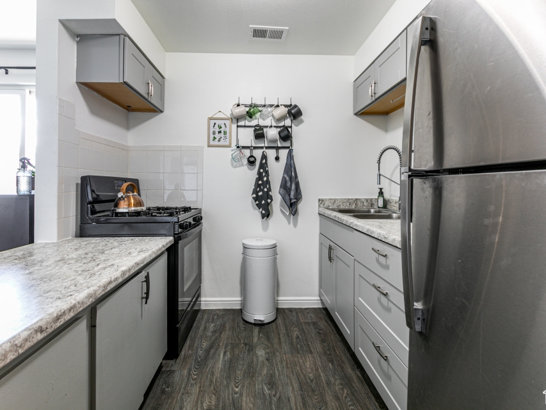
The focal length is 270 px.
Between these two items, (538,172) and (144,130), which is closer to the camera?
(538,172)

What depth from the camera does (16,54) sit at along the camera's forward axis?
8.54ft

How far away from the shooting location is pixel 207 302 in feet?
8.51

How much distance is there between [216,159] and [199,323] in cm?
149

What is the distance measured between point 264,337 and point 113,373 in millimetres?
1279

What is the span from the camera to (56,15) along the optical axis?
5.10ft

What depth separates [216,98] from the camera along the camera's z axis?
8.40 feet

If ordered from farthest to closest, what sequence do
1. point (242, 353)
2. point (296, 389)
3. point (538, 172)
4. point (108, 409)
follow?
point (242, 353), point (296, 389), point (108, 409), point (538, 172)

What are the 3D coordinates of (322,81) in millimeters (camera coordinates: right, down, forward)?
(475, -1209, 2652)

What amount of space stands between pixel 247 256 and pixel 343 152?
4.51 feet

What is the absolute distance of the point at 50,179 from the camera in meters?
1.55

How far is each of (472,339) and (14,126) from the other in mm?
3903

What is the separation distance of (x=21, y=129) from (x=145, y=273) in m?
2.66

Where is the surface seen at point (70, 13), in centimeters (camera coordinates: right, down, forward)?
(-122, -115, 156)

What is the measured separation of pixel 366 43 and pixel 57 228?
107 inches

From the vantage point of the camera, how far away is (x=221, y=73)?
8.42ft

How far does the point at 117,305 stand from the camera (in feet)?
3.34

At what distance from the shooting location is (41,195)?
155 cm

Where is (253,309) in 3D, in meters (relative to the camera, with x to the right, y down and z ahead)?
(-0.17, 0.89, 2.29)

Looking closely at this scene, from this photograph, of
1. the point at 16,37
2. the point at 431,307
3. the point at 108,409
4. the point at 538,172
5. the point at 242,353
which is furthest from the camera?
the point at 16,37

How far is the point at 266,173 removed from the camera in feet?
8.21

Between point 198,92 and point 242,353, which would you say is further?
point 198,92

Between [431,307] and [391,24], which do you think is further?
[391,24]
